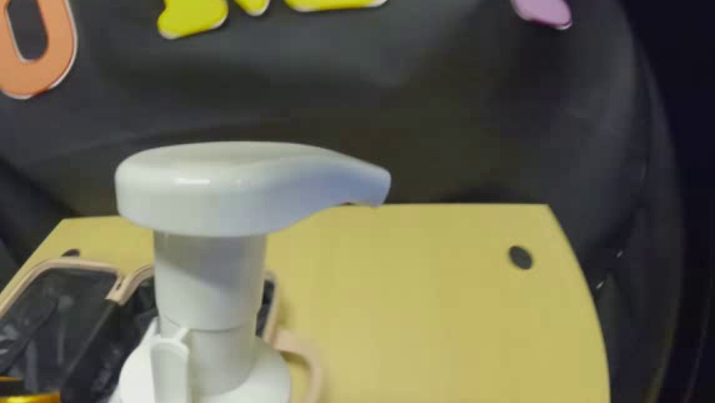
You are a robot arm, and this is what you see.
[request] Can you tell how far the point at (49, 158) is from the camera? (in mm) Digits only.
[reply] 621
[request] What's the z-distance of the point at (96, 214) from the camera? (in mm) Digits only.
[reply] 728
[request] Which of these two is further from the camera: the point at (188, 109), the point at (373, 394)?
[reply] point at (188, 109)
